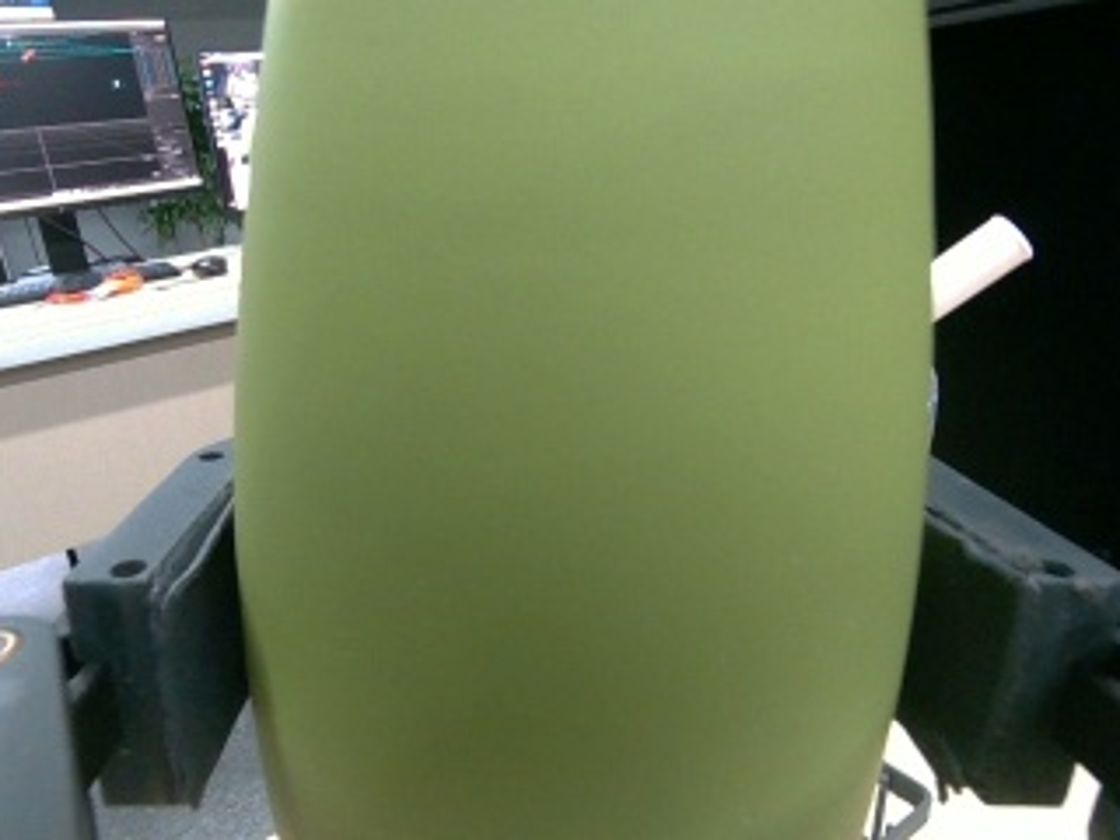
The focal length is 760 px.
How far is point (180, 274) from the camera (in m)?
1.532
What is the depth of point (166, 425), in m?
1.425
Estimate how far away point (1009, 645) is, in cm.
6.9
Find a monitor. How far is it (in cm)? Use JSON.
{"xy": [8, 117], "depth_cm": 147.7}
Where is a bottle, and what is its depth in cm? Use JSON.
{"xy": [582, 432], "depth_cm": 5.5}
